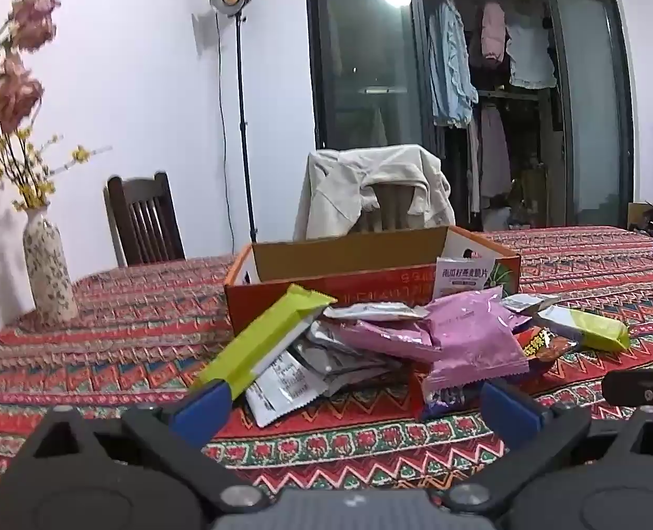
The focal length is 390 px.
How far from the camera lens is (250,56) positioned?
1.87 meters

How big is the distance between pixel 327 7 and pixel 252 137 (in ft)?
3.10

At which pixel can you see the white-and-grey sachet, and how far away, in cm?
(283, 383), 30.1 cm

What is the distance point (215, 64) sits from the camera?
5.924 feet

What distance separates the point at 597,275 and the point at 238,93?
6.103 feet

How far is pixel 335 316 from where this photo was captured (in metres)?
0.32

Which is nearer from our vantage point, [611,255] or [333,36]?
[611,255]

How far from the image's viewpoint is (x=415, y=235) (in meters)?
0.62

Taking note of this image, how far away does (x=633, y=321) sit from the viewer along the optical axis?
1.165 ft

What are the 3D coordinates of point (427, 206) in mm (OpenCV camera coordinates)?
(365, -218, 1388)

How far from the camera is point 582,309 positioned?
0.41m

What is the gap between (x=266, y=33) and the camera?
1.86 meters

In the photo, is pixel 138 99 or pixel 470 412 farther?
pixel 138 99

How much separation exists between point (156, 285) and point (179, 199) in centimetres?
86.6

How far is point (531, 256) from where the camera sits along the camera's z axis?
0.66 m

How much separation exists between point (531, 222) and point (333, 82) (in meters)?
2.85

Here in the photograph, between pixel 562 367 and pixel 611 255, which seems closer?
pixel 562 367

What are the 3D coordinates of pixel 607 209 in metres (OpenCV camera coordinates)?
(2.119, -0.456, 2.397)
